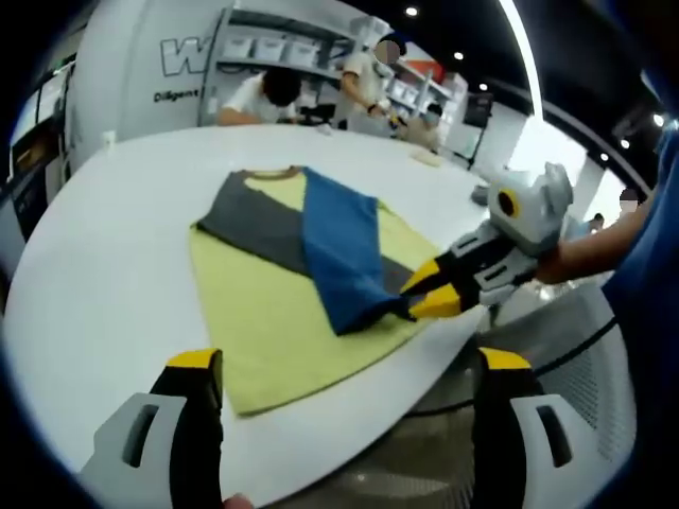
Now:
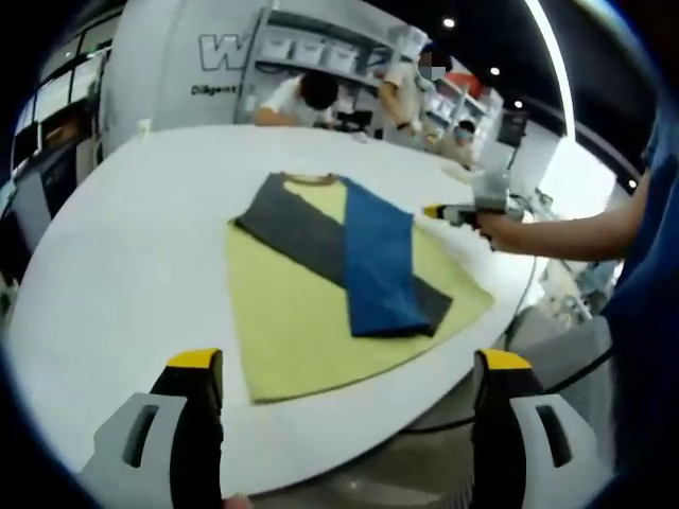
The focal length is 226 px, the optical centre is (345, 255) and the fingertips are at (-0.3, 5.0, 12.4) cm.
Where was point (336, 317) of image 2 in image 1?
[312, 313]
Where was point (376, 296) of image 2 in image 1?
[349, 288]
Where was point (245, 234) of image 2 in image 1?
[209, 237]
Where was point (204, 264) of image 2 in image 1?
[171, 273]
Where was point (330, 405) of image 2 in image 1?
[318, 408]
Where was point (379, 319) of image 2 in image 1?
[356, 310]
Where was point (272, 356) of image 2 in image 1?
[250, 363]
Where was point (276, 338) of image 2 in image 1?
[252, 344]
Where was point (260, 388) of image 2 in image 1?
[243, 400]
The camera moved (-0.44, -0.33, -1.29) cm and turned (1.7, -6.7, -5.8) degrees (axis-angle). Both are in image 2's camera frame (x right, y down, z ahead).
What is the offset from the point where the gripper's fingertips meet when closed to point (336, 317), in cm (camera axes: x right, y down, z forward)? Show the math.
Same point in image 1: (312, 313)
Lens distortion: small
Without the rotation = (312, 313) rotated by (-1.7, 6.7, 5.8) degrees = (332, 317)
Shift in x = 332 − 336 = -4 px, too small to triangulate
Depth ≈ 23.4 cm
Right of the camera ≈ -0.9 cm
Down from the camera ≈ 6.6 cm
From the fingertips = (right, down, depth) − fingertips = (-0.9, 6.6, 23.4) − (-0.3, 5.0, 12.4) = (-0.6, 1.6, 11.0) cm
Would closing now pinch that exact spot? no
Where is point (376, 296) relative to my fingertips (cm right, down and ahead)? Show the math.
Same point in image 1: (349, 288)
Lens distortion: small
Without the rotation = (349, 288) rotated by (-1.7, 6.7, 5.8) degrees = (372, 297)
Shift in x = 372 − 376 = -4 px, too small to triangulate
Depth ≈ 25.9 cm
Right of the camera = (x − centre x) × depth ÷ focal length = (376 − 345) × 25.9 ÷ 226 = 3.6 cm
Down from the camera = (y − centre y) × depth ÷ focal length = (296 − 255) × 25.9 ÷ 226 = 4.7 cm
From the fingertips = (right, down, depth) − fingertips = (3.6, 4.7, 25.9) − (-0.3, 5.0, 12.4) = (3.9, -0.3, 13.5) cm
Would closing now pinch that exact spot? no
